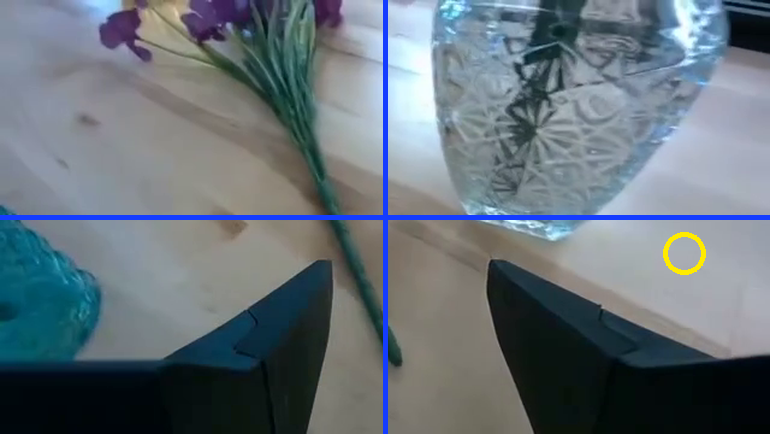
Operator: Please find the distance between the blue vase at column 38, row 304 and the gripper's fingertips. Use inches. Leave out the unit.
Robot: 5.5
